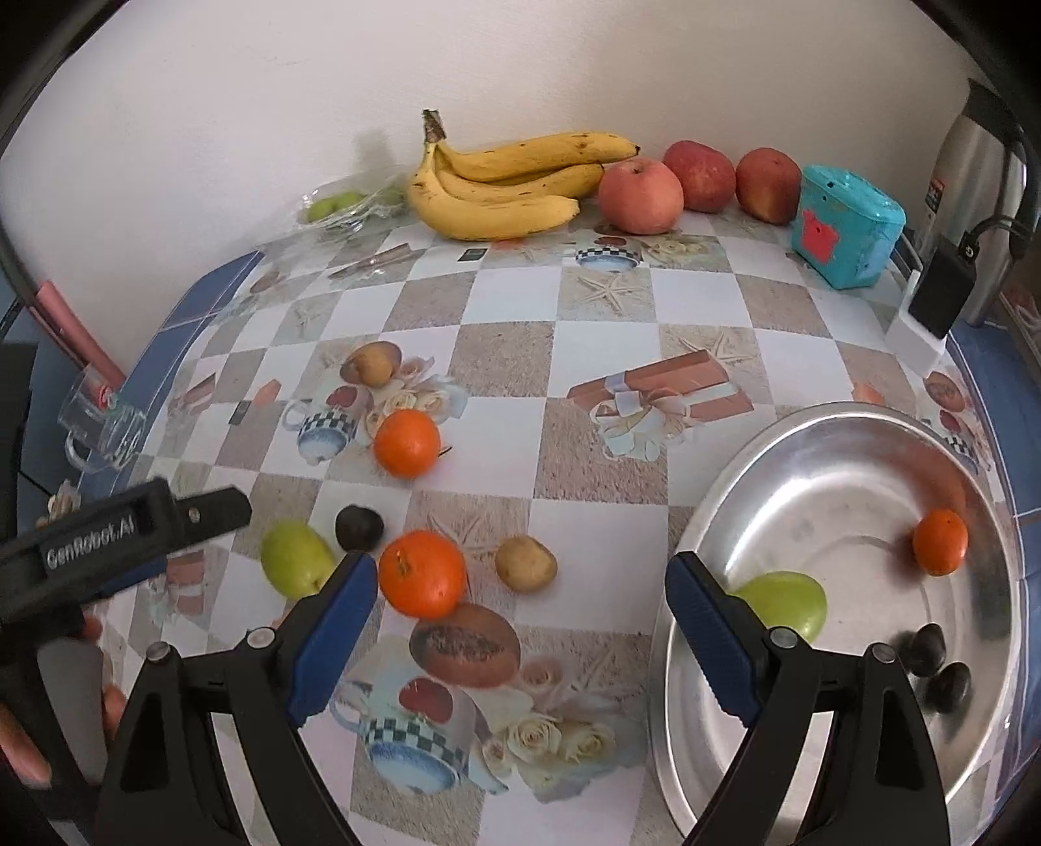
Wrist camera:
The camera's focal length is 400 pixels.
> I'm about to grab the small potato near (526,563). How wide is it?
Approx. 2.7 centimetres
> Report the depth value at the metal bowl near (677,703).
Approx. 11.6 centimetres
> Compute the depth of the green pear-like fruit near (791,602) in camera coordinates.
Approx. 11.5 centimetres
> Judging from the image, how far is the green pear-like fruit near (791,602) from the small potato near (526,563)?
Approx. 10.8 centimetres
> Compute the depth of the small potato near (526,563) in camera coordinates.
Approx. 15.9 centimetres
